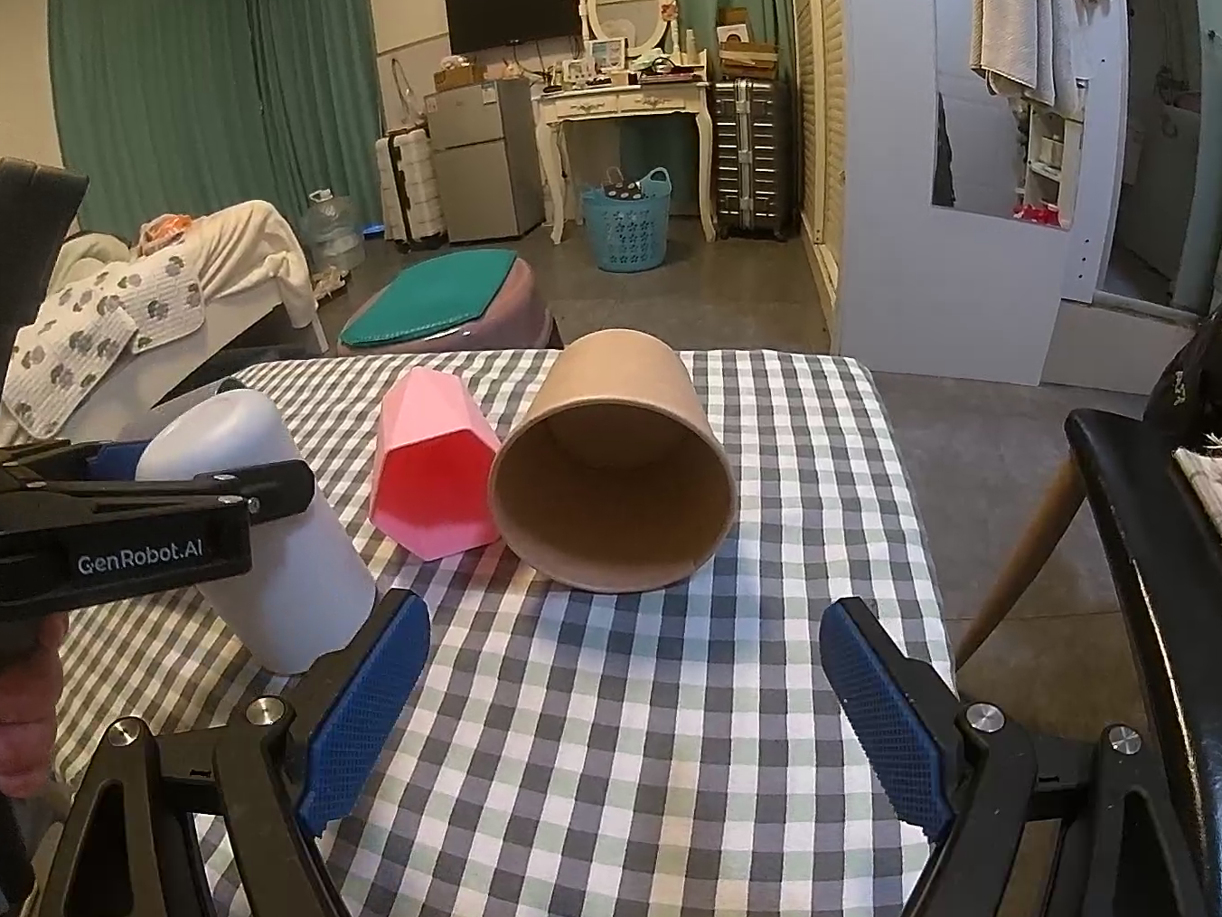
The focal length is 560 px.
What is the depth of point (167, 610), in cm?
21.3
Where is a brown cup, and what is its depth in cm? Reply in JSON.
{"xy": [615, 493], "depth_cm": 25.8}
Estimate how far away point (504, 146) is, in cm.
226.3
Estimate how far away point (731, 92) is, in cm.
186.8
